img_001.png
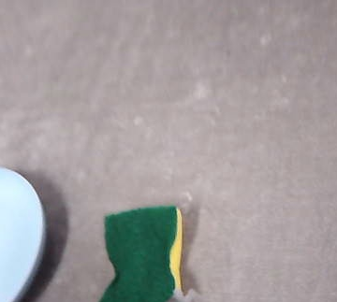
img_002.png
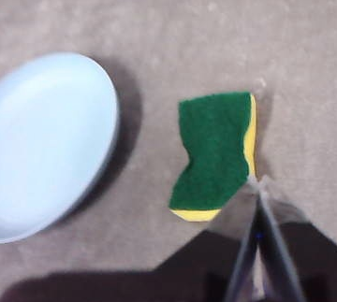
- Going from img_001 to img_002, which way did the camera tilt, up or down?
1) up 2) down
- 2)
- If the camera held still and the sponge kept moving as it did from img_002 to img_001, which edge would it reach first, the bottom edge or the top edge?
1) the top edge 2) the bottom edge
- 2)
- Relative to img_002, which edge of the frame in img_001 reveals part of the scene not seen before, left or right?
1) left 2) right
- 2)
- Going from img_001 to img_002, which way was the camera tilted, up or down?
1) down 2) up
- 1)
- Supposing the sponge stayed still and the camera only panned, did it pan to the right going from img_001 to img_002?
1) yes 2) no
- 2)
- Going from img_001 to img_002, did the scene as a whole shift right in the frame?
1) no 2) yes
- 2)
